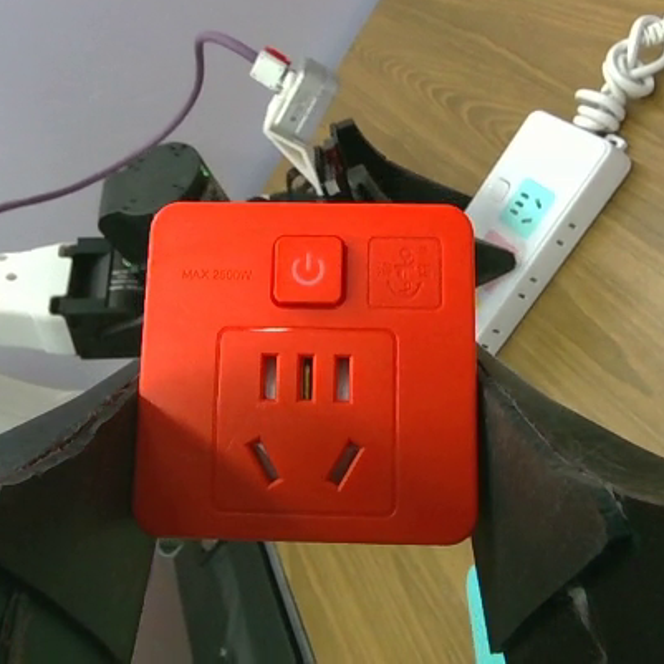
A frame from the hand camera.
Which way the red plug-in cube @ [308, 414] moves to reach the adapter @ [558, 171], left or right in the image: right.
With the red plug-in cube @ [308, 414] as reference, camera depth of the adapter: farther.
Looking at the image, the red plug-in cube @ [308, 414] is positioned relative to the adapter in this vertical direction: down.
